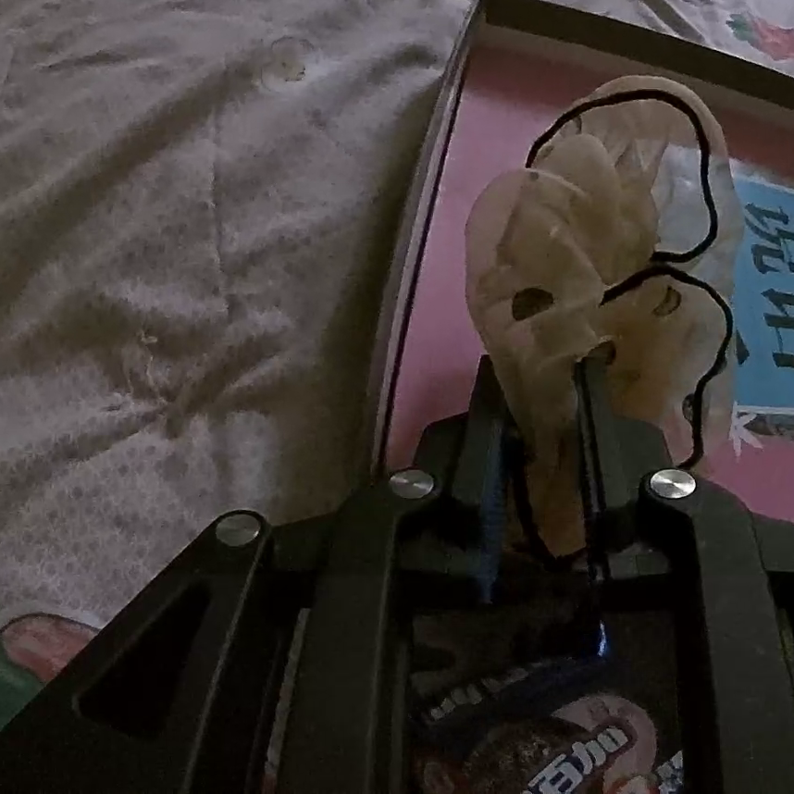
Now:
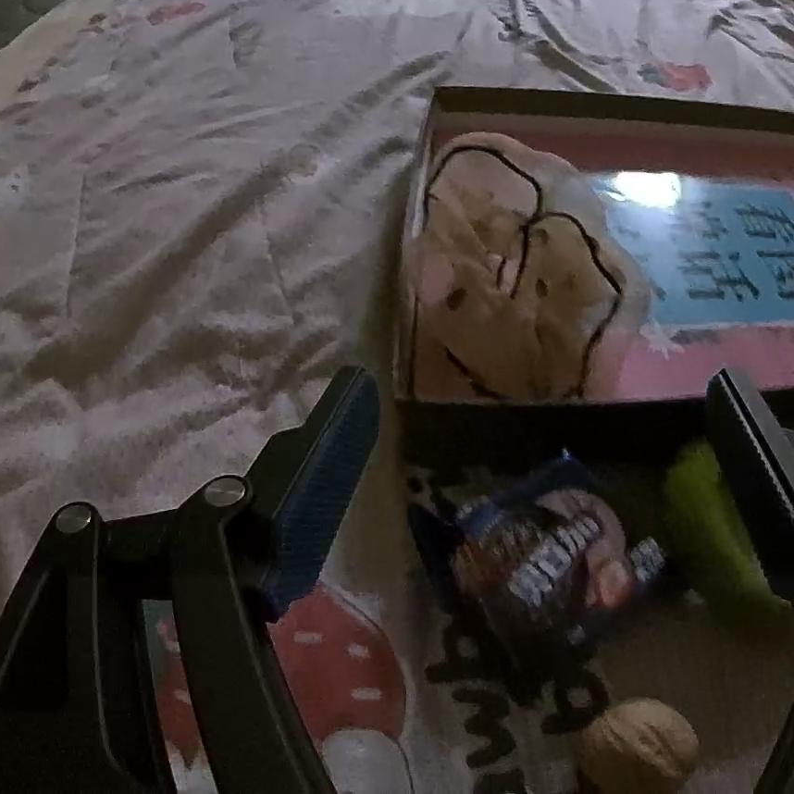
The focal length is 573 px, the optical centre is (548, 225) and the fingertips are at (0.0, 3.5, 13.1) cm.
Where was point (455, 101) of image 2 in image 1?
[507, 12]
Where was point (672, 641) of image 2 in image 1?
out of view
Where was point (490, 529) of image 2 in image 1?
[482, 752]
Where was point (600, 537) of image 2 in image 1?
[626, 750]
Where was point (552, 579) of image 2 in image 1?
out of view
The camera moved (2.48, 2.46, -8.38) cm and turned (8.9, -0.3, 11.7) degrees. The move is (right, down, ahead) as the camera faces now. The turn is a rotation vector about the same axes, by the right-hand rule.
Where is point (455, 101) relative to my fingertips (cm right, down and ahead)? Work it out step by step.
Same point in image 1: (507, 12)
Lens distortion: small
Corrected for the turn = (507, 12) rotated by (-8.9, 0.3, -11.7) degrees = (480, 120)
Shift in x = 480 − 455 = 25 px
Pixels from centre = 480 − 548 = -68 px
Depth = (focal length × move right − pixels from centre × move ahead) / shift = (573 × 2.48 − (-68) × (-8.38)) / 25 = (1421.04 − 569.84) / 25 = 851.2 / 25 = 34.0 cm
Right of the camera ≈ -5.6 cm
Down from the camera ≈ -7.6 cm
Offset = (right, down, depth) − fingertips = (-5.6, -7.6, 34.0) − (0.0, 3.5, 13.1) = (-5.6, -11.1, 20.9) cm
Between the fingers? no
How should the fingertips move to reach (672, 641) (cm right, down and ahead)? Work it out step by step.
Same point in image 1: out of view, so can't triangulate
Estimated depth ≈ 13.9 cm
Right of the camera ≈ 3.8 cm
Down from the camera ≈ 12.8 cm
Offset = (right, down, depth) − fingertips = (3.8, 12.8, 13.9) − (0.0, 3.5, 13.1) = (3.8, 9.3, 0.8) cm
Between the fingers? no
